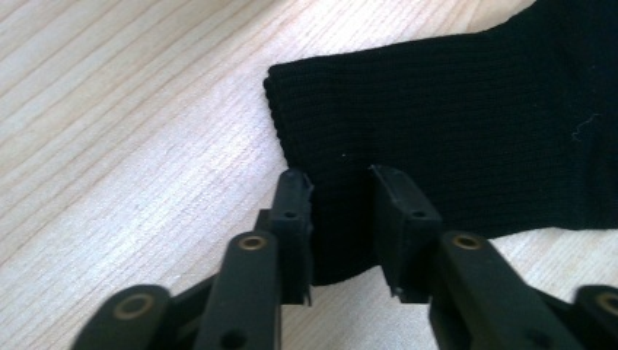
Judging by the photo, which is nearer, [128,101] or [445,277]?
[445,277]

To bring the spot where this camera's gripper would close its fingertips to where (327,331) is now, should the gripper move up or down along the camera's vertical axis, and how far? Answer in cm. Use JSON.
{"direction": "down", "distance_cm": 4.9}

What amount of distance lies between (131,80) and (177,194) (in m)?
0.044

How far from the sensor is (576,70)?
124 mm

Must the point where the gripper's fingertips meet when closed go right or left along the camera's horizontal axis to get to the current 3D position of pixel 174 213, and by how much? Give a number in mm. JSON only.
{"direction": "left", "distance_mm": 57}

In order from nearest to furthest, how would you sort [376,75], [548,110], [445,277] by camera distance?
[445,277], [376,75], [548,110]

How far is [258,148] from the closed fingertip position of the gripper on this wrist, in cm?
3.3

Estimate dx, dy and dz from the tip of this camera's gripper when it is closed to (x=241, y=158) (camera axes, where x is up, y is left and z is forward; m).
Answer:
(0.014, 0.034, 0.001)

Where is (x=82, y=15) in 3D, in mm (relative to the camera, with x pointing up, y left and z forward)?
(58, 82, 113)

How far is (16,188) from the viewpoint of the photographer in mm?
107

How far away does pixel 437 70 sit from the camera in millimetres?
103

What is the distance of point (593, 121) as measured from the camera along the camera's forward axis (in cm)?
12.3

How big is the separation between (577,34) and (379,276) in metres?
0.123

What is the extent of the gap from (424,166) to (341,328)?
2.53 inches

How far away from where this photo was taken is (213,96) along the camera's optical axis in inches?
4.54

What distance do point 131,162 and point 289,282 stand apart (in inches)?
2.94

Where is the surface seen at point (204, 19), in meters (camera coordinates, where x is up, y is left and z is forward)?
(0.058, 0.039, 0.117)

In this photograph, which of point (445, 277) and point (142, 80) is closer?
point (445, 277)

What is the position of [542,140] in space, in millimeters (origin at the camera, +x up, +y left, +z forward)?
(12, -83, 112)

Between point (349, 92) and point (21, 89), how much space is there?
0.372 feet

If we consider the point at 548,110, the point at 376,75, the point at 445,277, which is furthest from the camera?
the point at 548,110

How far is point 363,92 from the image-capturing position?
0.329ft

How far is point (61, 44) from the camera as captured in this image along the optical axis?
112 millimetres

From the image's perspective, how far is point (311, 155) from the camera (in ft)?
0.310

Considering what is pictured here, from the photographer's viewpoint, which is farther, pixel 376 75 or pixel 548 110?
pixel 548 110

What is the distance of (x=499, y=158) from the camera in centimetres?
10.2
